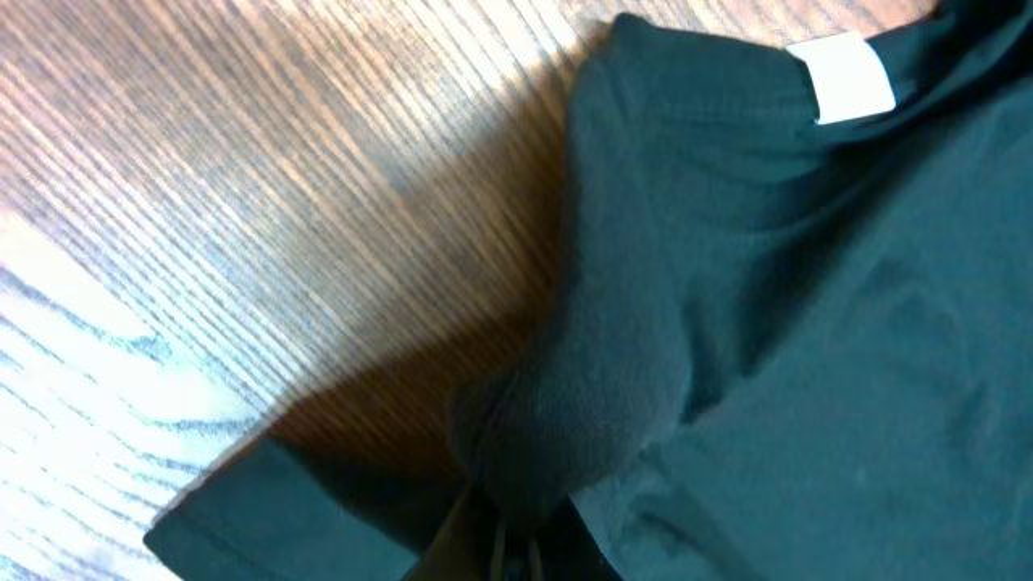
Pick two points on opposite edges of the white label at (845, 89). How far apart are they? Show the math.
Real size ≈ 3.2 cm
Edges: (829, 37), (854, 118)
Size in pixels = √((854 - 829)² + (118 - 37)²) = 85 px
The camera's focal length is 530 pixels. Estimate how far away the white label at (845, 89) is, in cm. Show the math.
Distance = focal length · real size / size in pixels = 530 · 3.2 / 85 = 20.0 cm
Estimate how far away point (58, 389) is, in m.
0.15
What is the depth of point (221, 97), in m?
0.15
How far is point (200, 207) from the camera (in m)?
0.15
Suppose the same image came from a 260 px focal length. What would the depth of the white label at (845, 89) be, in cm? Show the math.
Distance = focal length · real size / size in pixels = 260 · 3.2 / 85 = 9.8 cm
